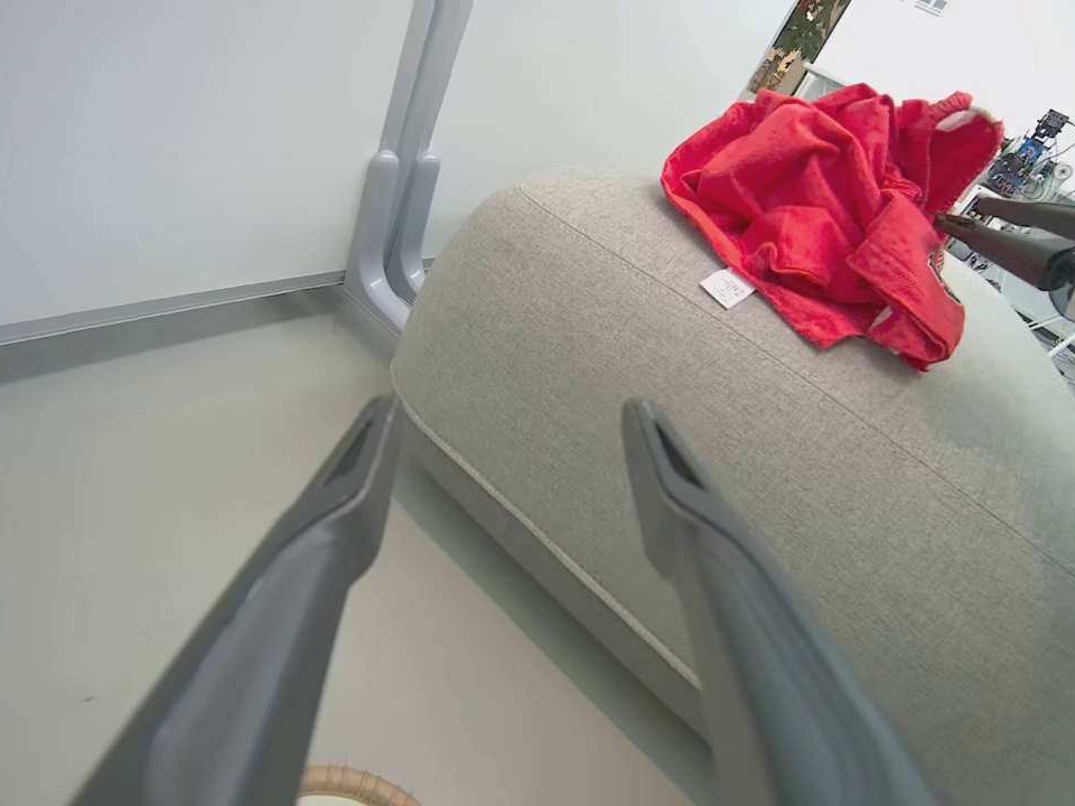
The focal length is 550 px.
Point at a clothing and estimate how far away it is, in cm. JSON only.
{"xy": [812, 186], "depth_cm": 35.7}
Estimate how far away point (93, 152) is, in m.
0.41
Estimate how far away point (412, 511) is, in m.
0.55
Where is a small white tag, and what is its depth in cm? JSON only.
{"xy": [722, 283], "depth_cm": 35.6}
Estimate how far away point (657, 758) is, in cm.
45.0
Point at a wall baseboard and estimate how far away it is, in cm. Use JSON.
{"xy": [71, 322], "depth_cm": 48.0}
